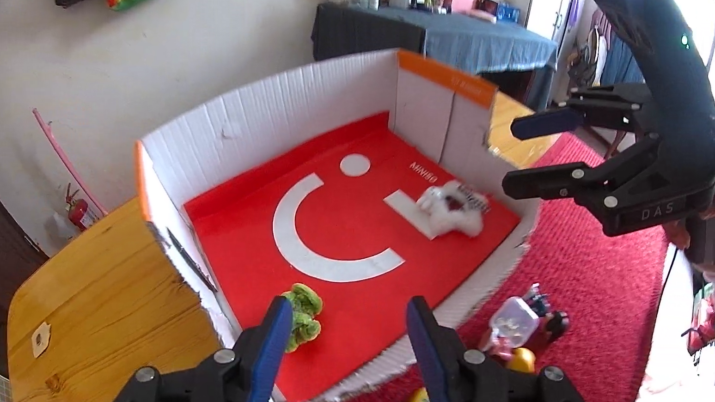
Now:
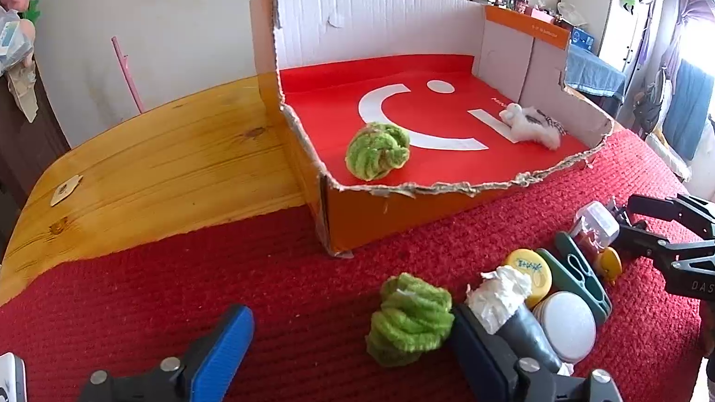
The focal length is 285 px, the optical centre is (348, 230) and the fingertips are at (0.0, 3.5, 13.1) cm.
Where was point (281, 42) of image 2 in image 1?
[180, 173]
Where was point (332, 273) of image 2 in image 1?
out of view
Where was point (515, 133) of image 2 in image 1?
[433, 225]
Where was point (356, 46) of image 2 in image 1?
[259, 150]
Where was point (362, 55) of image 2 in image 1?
[268, 156]
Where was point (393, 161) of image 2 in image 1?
[307, 335]
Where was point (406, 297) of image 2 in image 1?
out of view
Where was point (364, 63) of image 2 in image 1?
[272, 162]
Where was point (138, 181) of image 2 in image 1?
[105, 339]
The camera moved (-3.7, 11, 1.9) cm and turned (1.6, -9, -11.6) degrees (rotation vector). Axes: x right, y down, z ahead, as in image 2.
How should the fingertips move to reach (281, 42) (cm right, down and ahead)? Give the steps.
Same point in image 1: (180, 173)
Lens distortion: too large to triangulate
Depth by eye ~ 22.4 cm
Right of the camera ~ -6.5 cm
Down from the camera ~ -18.1 cm
Offset = (right, down, depth) - fingertips = (-6.5, -18.1, 22.4) - (0.0, 3.5, 13.1) = (-6.5, -21.6, 9.3) cm
Between the fingers? no
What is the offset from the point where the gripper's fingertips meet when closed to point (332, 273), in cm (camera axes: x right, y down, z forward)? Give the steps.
Same point in image 1: out of view, so can't triangulate
Depth by eye ~ 14.0 cm
Right of the camera = (x - centre x) * depth / focal length = (332 - 348) * 14.0 / 285 = -0.8 cm
Down from the camera = (y - centre y) * depth / focal length = (273 - 230) * 14.0 / 285 = 2.1 cm
Offset = (right, down, depth) - fingertips = (-0.8, 2.1, 14.0) - (0.0, 3.5, 13.1) = (-0.8, -1.4, 0.9) cm
Between the fingers? maybe
